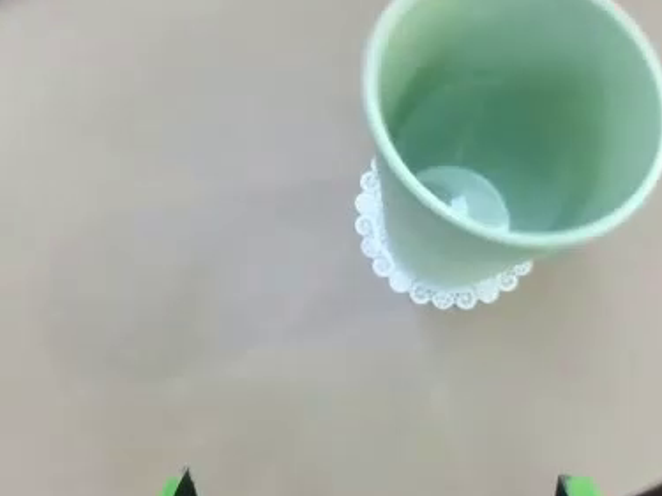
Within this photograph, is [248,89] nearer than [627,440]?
No

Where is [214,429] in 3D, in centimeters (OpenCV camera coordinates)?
(-5.9, 9.0, 30.9)

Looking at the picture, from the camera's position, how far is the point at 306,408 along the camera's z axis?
0.308 meters

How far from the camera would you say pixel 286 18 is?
1.146ft

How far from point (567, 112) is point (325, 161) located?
0.141 m

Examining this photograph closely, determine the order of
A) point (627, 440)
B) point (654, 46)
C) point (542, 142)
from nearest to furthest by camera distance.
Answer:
1. point (542, 142)
2. point (627, 440)
3. point (654, 46)

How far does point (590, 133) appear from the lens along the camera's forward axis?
0.697 ft

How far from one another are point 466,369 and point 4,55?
0.335m

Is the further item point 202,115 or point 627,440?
point 202,115

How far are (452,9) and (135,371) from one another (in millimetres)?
233

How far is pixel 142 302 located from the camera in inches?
12.69

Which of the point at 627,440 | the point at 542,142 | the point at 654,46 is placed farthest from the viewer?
the point at 654,46

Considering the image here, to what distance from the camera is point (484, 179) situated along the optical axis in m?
0.322

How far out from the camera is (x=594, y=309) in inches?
12.17

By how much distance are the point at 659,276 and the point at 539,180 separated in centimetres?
10.0

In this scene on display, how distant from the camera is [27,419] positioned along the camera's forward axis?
31.4 cm

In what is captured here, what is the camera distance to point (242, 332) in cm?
31.7

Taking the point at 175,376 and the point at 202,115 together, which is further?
the point at 202,115

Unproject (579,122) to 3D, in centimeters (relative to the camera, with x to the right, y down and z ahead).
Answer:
(8.9, -4.7, 21.8)

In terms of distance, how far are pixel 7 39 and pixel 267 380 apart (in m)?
0.272

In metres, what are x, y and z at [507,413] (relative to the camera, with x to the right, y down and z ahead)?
(0.088, 0.082, 0.302)

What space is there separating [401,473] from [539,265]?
0.126m

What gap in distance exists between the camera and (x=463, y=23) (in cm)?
20.1
